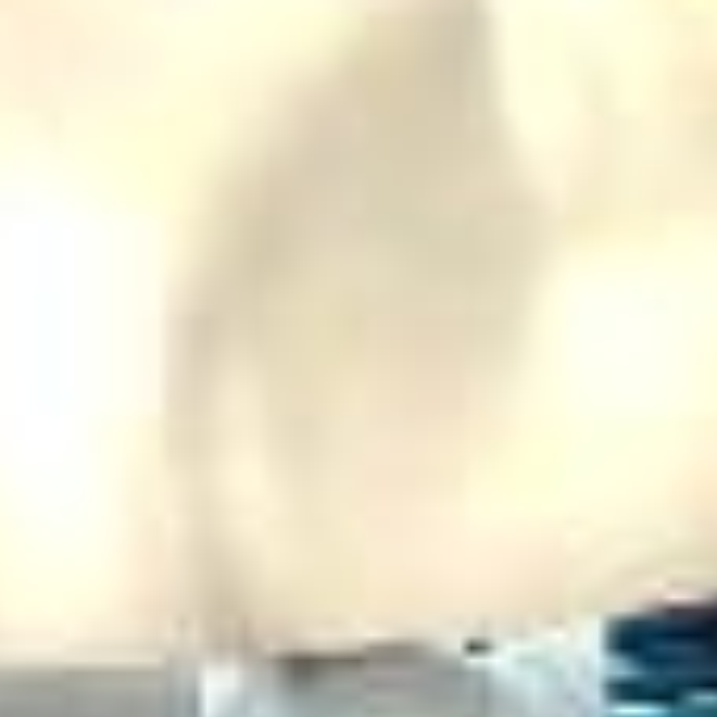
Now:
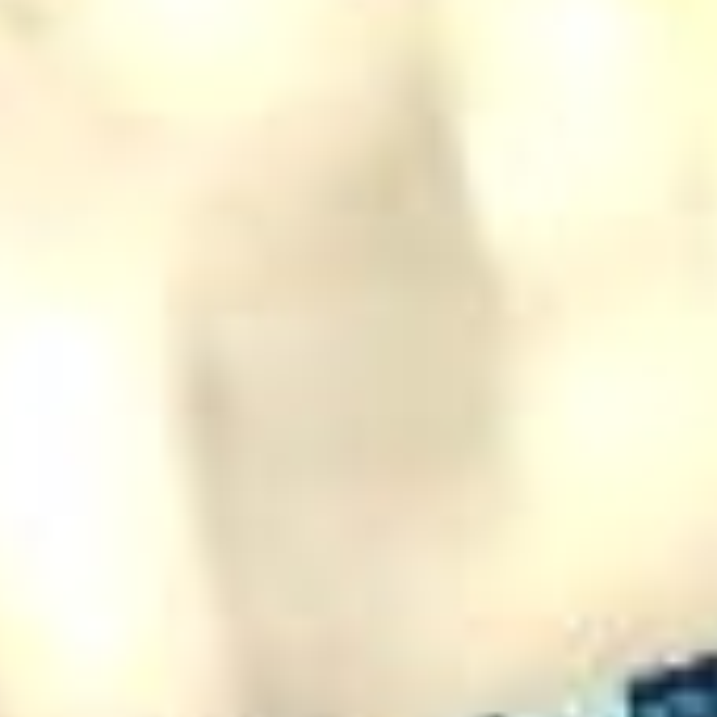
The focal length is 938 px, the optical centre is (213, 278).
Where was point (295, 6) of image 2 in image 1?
out of view
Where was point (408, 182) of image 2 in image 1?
[465, 66]
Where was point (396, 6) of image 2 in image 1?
out of view
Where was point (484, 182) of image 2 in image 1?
[542, 76]
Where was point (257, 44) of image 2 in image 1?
out of view
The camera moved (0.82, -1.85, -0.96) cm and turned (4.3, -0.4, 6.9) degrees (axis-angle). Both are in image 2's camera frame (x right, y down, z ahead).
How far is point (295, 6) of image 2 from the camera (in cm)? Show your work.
Match in image 1: out of view, so can't triangulate
Depth by eye ≈ 24.0 cm
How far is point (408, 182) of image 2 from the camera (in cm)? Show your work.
Match in image 1: (465, 66)
Lens distortion: too large to triangulate
Depth by eye ≈ 24.2 cm
